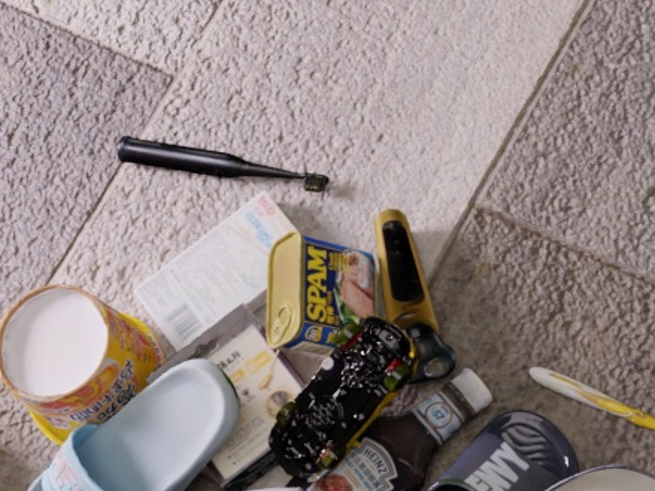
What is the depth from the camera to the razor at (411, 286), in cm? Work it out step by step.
Edge pixels: (377, 214), (435, 381)
Real span across the line of sight ≈ 15.5 cm
Span in the image = √((435 - 377)² + (381 - 214)²) = 177 px
Focal length ≈ 1370 px
Distance from the camera = focal length · real span / span in the image = 1370 · 15.5 / 177 = 120.0 cm
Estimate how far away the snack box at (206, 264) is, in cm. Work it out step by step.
Edge pixels: (153, 325), (289, 221)
Real span across the line of sight ≈ 15.8 cm
Span in the image = √((289 - 153)² + (325 - 221)²) = 171 px
Distance from the camera = focal length · real span / span in the image = 1370 · 15.8 / 171 = 126.6 cm
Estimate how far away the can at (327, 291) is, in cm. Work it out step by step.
Edge pixels: (316, 239), (316, 352)
Real span across the line of sight ≈ 10.0 cm
Span in the image = 352 - 239 = 113 px
Distance from the camera = focal length · real span / span in the image = 1370 · 10.0 / 113 = 121.2 cm
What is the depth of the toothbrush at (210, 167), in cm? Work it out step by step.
Edge pixels: (117, 147), (330, 182)
Real span across the line of sight ≈ 20.5 cm
Span in the image = √((330 - 117)² + (182 - 147)²) = 216 px
Distance from the camera = focal length · real span / span in the image = 1370 · 20.5 / 216 = 130.0 cm
